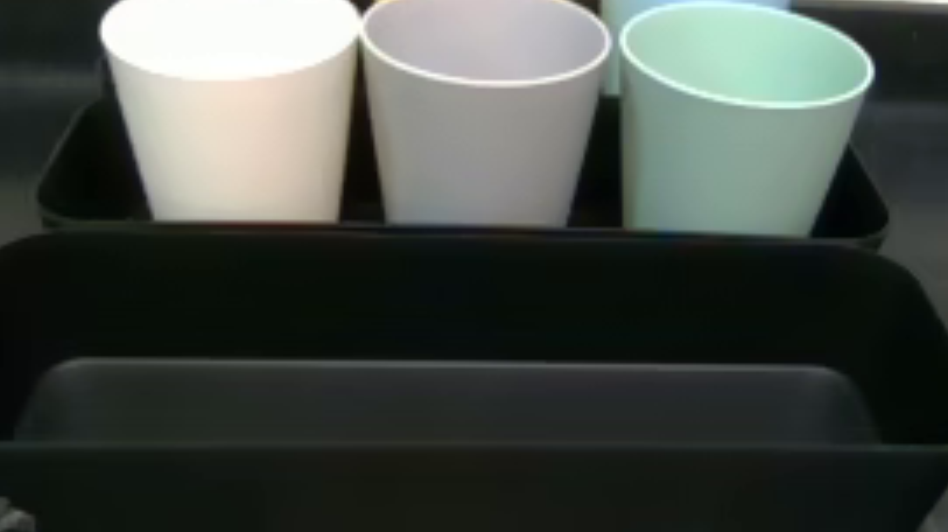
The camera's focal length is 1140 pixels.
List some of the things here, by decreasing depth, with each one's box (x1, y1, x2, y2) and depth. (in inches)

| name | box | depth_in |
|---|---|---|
| black rectangular tray | [35, 91, 892, 248] | 15.0 |
| green cup | [619, 0, 875, 234] | 12.9 |

